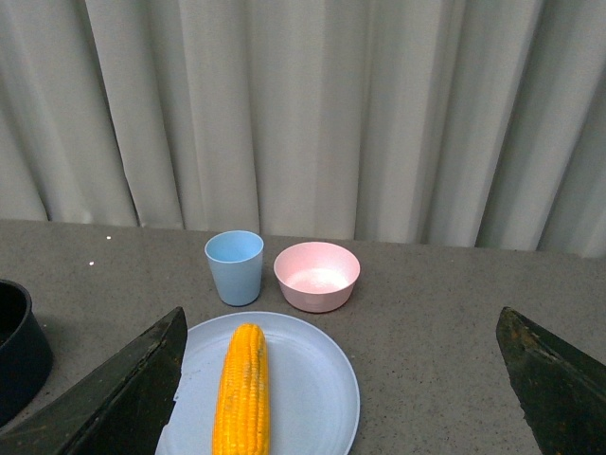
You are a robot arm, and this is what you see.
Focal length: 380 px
1. Point x=500, y=243 — depth? [inches] Format: JSON
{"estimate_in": 26.1}
2. Which is farther from the spot the photo was taken from, point x=229, y=208 or point x=339, y=69? Format: JSON
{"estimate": "point x=229, y=208"}
3. Point x=220, y=118 is how far from the camera? [inches] Format: JSON
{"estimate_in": 22.3}
4. I'd like to know the distance between point x=339, y=69 and point x=229, y=208. [inches] Format: JSON
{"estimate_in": 11.4}
5. Tell me how far into the scene point x=508, y=58 sits, measured from the camera. [inches] Format: JSON
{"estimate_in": 19.8}
